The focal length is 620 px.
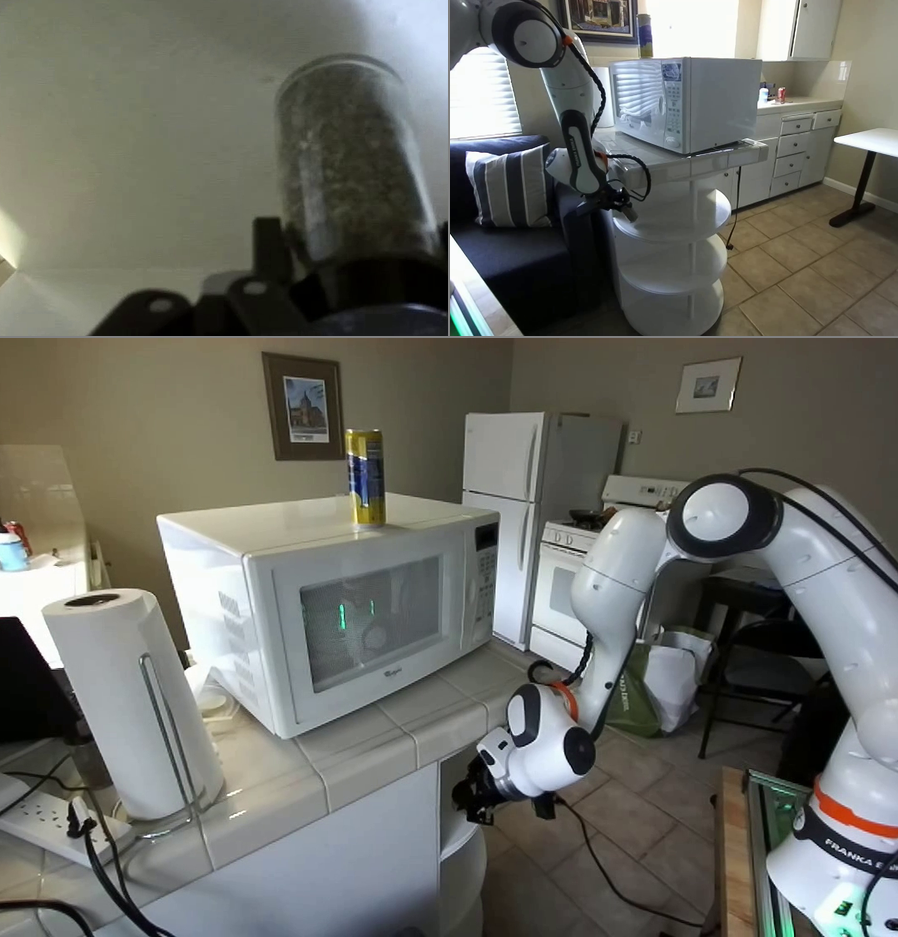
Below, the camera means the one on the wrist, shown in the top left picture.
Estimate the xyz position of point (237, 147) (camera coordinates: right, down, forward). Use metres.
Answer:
(0.007, -0.010, 0.297)

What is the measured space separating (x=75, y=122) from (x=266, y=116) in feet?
0.468

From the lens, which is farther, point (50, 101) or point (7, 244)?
point (7, 244)

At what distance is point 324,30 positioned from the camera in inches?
8.76

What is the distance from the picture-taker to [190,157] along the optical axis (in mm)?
325

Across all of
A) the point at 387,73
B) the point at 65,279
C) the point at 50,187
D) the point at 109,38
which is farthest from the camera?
the point at 65,279

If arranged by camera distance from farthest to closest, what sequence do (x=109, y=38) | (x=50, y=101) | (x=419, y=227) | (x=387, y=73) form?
(x=50, y=101)
(x=109, y=38)
(x=387, y=73)
(x=419, y=227)

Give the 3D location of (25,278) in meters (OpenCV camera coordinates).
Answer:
(-0.193, 0.109, 0.610)

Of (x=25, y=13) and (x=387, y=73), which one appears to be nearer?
(x=387, y=73)

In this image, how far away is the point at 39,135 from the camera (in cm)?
40.6

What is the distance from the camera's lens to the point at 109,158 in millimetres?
376

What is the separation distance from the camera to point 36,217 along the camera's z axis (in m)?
0.508

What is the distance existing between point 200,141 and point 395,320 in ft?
0.630

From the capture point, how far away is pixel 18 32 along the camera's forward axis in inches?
13.21

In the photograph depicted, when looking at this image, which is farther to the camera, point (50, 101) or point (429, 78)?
point (50, 101)

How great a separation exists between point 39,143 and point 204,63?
0.184 metres

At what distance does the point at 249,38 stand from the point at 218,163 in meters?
0.086

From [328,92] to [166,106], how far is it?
0.456 feet

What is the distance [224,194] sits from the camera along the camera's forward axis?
0.330 meters

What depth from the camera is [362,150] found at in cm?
16.1

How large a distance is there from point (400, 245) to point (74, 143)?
28.4 centimetres

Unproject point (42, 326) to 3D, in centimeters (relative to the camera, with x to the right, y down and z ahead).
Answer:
(-14.5, 12.7, 49.8)

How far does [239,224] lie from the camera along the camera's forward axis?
1.124 ft
